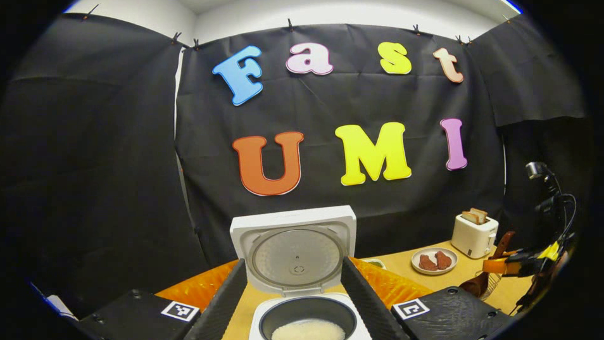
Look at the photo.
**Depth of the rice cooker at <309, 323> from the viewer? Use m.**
0.363 meters.

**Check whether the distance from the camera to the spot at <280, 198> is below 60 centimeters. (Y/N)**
N.

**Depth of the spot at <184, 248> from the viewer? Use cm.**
79.6 centimeters.

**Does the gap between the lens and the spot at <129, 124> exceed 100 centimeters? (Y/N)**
N.

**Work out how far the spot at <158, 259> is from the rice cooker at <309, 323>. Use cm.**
70.0 centimeters.

